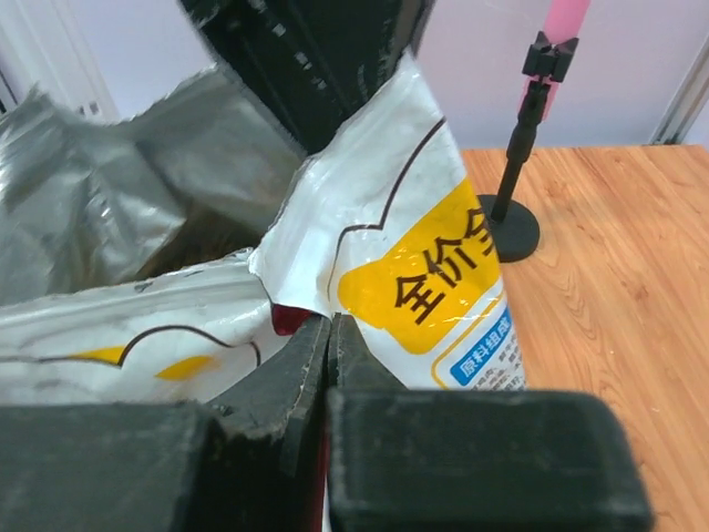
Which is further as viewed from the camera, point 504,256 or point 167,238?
point 504,256

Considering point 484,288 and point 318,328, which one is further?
point 484,288

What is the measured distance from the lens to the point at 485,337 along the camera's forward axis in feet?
0.556

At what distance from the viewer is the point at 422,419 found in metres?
0.034

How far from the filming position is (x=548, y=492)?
0.030 metres

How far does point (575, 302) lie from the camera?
20.56 inches

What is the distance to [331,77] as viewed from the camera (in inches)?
5.72

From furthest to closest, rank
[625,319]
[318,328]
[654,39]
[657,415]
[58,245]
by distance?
[654,39], [625,319], [657,415], [58,245], [318,328]

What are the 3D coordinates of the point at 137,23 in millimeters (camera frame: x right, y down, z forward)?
(-282, -315, 611)

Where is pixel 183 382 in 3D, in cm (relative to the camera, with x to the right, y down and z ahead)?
(-5.4, 3.7, 14.9)

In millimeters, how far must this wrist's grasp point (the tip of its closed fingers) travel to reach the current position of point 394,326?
25

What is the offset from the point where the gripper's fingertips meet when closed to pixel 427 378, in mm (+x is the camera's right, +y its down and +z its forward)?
(32, 22, 16)

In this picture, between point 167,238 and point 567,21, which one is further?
point 567,21

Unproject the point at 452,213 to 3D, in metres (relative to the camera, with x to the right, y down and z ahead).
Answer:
(0.032, -0.017, 0.157)

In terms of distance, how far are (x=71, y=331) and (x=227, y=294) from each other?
48 mm

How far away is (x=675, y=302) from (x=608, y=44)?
38.8 centimetres

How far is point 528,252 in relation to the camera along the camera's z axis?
561 millimetres

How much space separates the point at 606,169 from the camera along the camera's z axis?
2.269ft

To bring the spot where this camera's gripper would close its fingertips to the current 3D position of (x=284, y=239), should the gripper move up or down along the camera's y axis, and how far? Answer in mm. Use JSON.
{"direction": "up", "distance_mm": 25}

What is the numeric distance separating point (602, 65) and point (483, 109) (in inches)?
7.02

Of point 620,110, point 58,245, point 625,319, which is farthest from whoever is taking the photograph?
point 620,110

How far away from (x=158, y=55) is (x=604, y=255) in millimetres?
635

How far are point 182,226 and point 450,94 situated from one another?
0.612 m

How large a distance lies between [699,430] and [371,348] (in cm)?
42.1

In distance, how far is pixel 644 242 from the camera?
1.932ft

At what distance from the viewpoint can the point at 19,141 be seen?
186 mm

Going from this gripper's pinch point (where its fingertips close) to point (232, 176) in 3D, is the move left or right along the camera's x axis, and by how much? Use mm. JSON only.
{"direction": "left", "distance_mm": 42}
